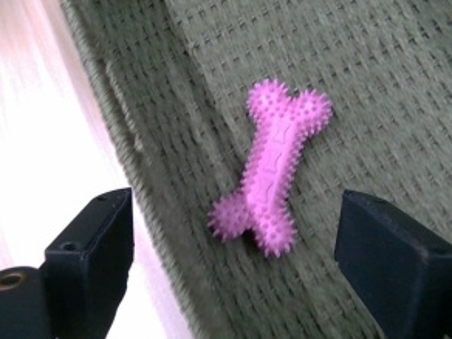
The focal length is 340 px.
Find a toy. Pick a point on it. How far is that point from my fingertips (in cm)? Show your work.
Where the fingertips would meet: at (228, 211), depth ≈ 11.2 cm
Toy: at (271, 175), depth ≈ 22.0 cm
Forward = object depth - fingertip depth = 22.0 - 11.2 = 10.8 cm
Right of the fingertips ≈ 3.7 cm
Down from the fingertips ≈ -1.5 cm
Straight-line distance = √(forward² + right² + down²) = √(10.8² + 3.7² + (-1.5)²) = 11.5 cm
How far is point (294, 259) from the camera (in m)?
0.235
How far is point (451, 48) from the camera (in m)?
0.250
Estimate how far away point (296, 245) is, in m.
0.238
